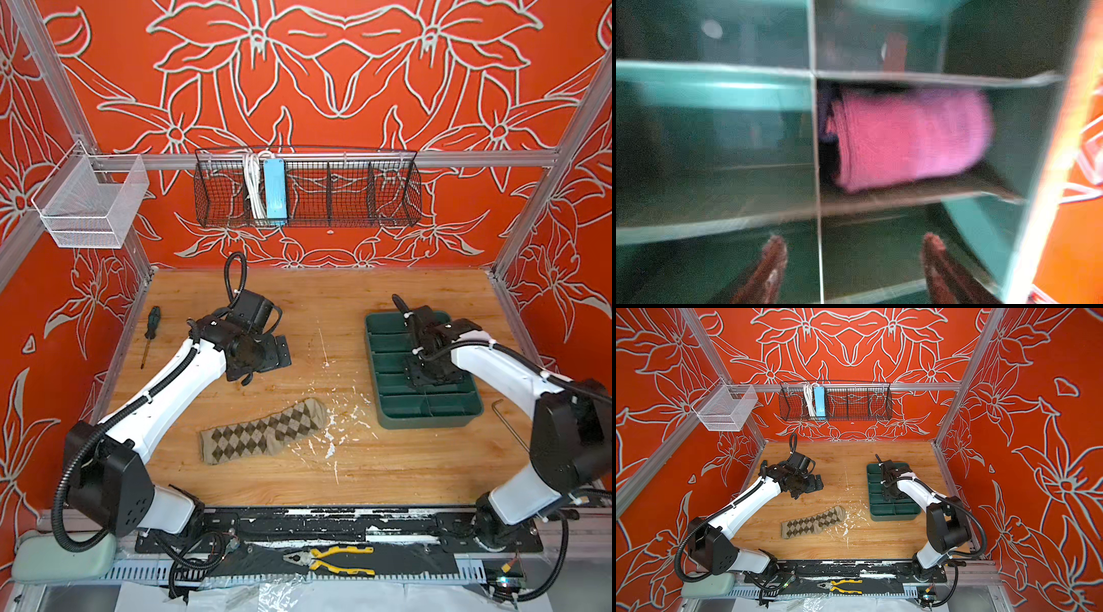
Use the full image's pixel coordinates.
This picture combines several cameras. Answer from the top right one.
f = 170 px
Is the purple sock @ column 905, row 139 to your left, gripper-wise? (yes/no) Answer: No
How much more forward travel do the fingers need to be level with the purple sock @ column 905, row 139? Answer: 0.8 in more.
